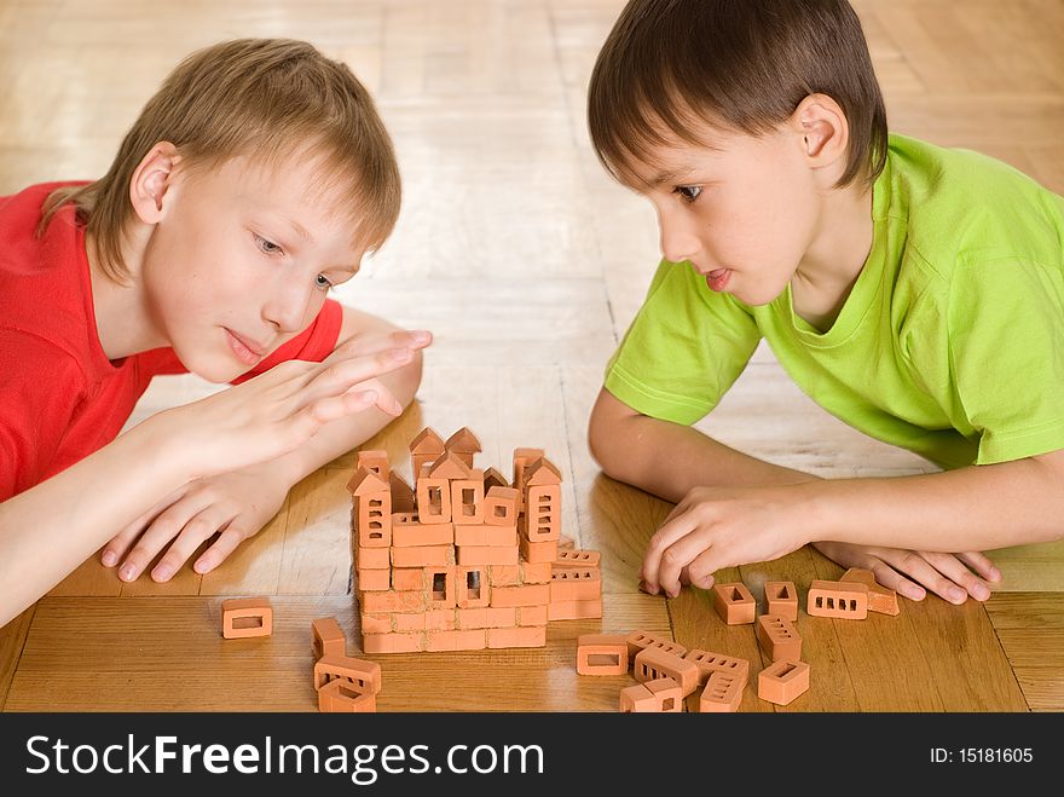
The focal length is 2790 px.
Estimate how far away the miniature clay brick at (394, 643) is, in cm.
166.2
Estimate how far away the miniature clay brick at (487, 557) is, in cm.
164.0
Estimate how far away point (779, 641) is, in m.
1.667
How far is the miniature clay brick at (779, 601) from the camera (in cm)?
170.4
